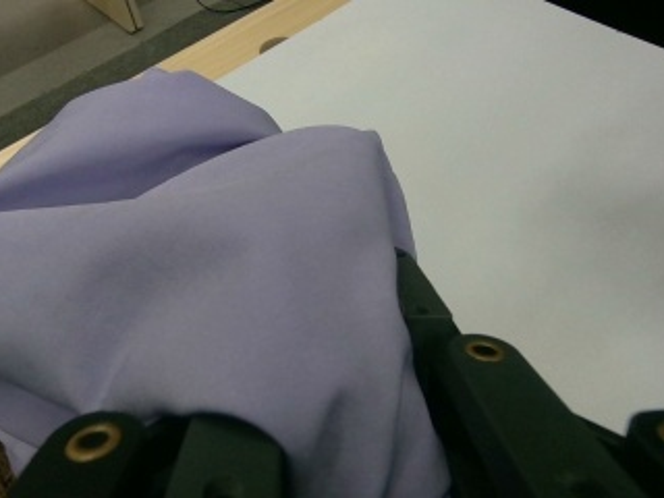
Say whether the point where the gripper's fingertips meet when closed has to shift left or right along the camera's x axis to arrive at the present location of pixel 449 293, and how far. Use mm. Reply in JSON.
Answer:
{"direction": "right", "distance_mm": 84}

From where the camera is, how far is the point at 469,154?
0.413 m

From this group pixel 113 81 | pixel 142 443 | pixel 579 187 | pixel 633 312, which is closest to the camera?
pixel 142 443

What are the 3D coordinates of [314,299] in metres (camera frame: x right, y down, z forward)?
(-0.003, 0.008, 0.074)

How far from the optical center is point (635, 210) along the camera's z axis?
0.378 metres

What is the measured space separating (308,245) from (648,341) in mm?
334

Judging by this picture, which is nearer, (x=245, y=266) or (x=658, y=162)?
(x=245, y=266)

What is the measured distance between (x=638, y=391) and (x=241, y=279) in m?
0.326

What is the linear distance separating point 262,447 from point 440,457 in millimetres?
31

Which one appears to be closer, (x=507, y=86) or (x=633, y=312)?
(x=633, y=312)

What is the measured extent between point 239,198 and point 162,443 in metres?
0.042

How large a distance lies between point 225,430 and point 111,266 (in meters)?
0.035

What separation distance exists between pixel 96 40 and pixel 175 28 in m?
0.303

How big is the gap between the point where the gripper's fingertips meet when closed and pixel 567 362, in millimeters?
264

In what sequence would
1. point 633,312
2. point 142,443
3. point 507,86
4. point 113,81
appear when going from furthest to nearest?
point 113,81
point 507,86
point 633,312
point 142,443

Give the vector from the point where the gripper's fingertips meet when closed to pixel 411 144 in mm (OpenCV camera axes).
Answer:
(71, -104, 307)

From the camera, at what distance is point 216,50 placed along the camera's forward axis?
21.02 inches

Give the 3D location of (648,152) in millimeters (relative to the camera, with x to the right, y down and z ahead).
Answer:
(276, -85, 410)

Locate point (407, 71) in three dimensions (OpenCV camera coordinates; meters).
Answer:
(0.078, -0.185, 0.475)

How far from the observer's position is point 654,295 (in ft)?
1.112

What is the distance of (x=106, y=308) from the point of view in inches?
2.91

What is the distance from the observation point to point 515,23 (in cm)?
51.2

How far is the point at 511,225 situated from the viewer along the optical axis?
0.373 metres

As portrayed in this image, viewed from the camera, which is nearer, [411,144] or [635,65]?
[411,144]

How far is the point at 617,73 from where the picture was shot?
0.464 metres

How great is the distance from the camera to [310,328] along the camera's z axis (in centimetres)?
7.0

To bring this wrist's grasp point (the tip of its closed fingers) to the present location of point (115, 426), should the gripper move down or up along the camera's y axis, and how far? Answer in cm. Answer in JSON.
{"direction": "down", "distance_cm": 1.7}
